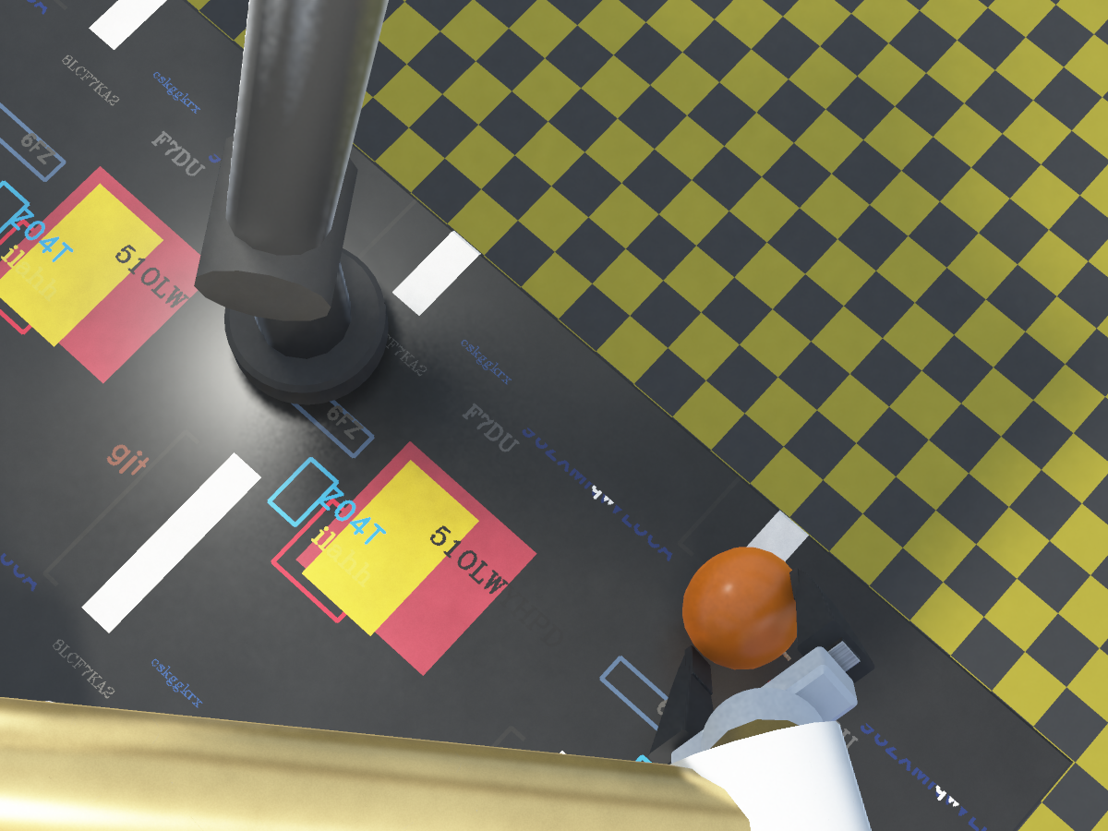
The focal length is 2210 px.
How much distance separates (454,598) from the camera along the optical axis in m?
1.459

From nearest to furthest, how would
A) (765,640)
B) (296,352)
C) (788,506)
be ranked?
(765,640)
(296,352)
(788,506)

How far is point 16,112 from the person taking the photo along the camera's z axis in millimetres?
1558

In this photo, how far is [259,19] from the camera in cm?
101.1

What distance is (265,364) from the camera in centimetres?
146.9

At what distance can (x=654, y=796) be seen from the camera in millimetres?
1060

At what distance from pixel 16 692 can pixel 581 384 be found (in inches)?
16.71

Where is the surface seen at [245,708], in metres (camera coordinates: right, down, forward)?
(-0.201, 0.191, 1.438)

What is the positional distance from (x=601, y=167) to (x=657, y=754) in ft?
4.089

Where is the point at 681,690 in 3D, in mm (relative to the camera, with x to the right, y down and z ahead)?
(76, 164, 1321)

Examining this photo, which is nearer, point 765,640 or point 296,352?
point 765,640

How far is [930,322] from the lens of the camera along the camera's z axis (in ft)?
7.771

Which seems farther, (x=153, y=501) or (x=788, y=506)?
(x=788, y=506)

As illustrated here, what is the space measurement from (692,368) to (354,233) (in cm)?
87.2

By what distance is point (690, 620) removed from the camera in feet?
4.454

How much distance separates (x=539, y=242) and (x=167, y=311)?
3.018 feet

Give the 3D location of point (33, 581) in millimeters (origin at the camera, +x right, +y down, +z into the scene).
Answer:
(-344, 110, 1462)

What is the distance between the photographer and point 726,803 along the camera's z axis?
42.21 inches

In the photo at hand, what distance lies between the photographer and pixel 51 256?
152.7 cm

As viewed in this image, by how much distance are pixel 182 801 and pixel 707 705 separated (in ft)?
1.415

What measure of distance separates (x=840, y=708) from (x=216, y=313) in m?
0.545

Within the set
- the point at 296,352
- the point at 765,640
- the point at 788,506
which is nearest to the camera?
the point at 765,640
